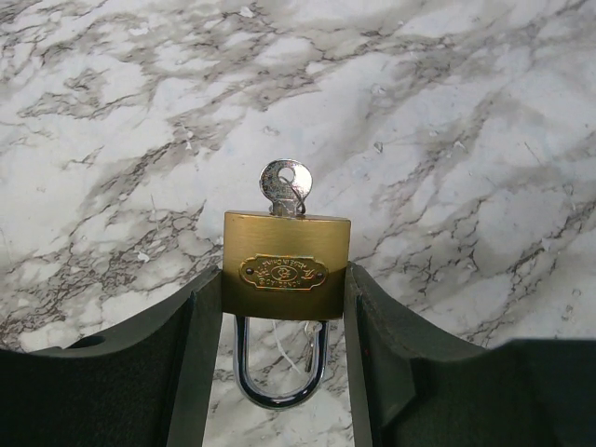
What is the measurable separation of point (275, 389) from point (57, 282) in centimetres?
16.9

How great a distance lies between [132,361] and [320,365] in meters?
0.098

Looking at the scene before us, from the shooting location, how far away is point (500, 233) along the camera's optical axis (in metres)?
0.251

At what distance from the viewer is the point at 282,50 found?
28.1 centimetres

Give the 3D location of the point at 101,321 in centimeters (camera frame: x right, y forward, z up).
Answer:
(-13.7, 24.8, -6.4)

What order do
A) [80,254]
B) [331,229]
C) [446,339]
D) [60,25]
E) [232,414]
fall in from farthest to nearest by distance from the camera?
[60,25], [80,254], [232,414], [331,229], [446,339]

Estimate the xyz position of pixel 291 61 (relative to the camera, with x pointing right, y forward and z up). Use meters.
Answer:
(-0.008, 0.279, 0.128)

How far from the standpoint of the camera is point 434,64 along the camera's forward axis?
27.5 centimetres

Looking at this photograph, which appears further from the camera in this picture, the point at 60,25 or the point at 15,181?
the point at 60,25

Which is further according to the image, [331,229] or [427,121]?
[427,121]

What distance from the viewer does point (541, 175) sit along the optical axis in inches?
10.15

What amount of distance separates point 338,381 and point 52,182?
0.249 meters

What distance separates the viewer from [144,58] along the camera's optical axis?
0.928 feet

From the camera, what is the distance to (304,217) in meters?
0.137

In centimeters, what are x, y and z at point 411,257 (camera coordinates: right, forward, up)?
(7.5, 25.0, -2.0)

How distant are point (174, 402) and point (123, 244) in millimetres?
204

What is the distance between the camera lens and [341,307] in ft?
0.453

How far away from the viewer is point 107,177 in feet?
0.874

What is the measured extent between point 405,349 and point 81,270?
25.7cm

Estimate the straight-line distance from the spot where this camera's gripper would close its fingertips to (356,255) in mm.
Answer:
112

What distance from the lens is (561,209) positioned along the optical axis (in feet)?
0.831

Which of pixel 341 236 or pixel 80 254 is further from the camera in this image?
pixel 80 254

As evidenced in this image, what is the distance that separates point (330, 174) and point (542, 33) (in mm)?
199

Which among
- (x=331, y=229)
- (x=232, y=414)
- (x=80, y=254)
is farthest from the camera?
(x=80, y=254)

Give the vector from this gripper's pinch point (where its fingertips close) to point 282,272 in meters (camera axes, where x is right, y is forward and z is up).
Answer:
(0.000, -0.014, 0.002)

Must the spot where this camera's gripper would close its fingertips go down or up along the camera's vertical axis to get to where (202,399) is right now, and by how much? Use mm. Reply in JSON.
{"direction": "down", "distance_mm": 32}

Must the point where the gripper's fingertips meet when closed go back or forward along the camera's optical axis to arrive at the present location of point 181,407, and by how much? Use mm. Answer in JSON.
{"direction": "back", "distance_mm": 64}
